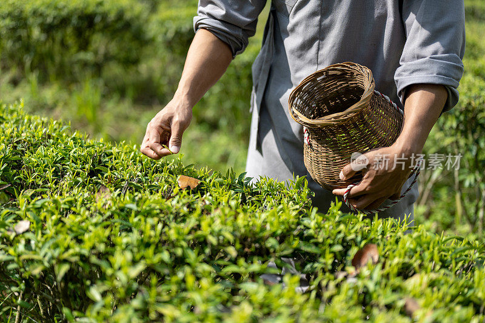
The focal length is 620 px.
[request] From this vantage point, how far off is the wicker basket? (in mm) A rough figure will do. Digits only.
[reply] 1062
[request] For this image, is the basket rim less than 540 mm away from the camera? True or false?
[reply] false
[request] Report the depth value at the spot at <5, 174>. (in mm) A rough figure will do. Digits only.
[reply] 1121
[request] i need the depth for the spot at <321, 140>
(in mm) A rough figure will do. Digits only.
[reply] 1131
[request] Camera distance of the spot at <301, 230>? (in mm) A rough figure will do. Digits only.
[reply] 1013
